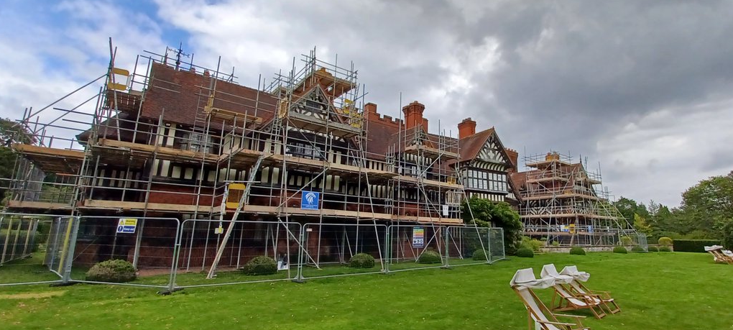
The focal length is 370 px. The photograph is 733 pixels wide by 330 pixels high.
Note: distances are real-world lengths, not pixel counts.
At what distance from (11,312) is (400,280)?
10358 millimetres

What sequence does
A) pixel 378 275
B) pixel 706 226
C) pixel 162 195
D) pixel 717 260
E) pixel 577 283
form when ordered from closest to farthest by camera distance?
pixel 577 283 → pixel 378 275 → pixel 162 195 → pixel 717 260 → pixel 706 226

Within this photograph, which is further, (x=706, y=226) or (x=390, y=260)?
(x=706, y=226)

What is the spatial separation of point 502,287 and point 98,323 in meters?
10.6

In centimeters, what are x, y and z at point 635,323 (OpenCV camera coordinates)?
(570, 336, 757)

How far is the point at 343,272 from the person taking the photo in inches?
595

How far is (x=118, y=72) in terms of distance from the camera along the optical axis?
1870cm

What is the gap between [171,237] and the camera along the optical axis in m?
13.9

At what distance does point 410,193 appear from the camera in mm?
26955

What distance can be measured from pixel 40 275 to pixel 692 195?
43366 millimetres

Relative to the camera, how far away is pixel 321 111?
2191 cm

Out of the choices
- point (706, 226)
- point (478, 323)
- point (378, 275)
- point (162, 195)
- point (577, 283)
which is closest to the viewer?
point (478, 323)

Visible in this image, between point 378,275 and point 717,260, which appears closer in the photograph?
point 378,275

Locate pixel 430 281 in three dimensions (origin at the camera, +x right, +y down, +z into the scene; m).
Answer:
(2.36, 4.23, 13.44)

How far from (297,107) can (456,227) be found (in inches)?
431

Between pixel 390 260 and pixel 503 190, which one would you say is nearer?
pixel 390 260

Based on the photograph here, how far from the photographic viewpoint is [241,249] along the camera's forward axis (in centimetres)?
1741

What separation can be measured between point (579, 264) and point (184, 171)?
21.9 m

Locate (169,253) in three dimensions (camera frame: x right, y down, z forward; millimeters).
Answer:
(-7513, 3384, 14812)

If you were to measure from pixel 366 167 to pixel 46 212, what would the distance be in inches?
630

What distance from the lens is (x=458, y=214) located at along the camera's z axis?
89.2 ft

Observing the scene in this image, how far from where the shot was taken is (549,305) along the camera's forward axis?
9.74 m

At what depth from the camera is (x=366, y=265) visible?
16.1 m
